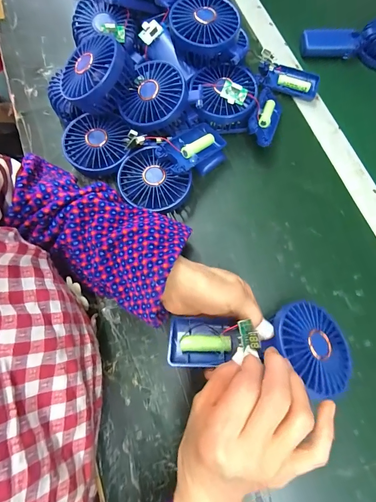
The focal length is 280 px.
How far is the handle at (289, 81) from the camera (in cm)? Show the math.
Edges: (259, 72), (318, 89)
Physical span ≈ 9.6 cm
Span in the image = √((318 - 259)² + (89 - 72)²) = 61 px
Distance from the camera = focal length · physical span / span in the image = 280 · 9.6 / 61 = 44.1 cm
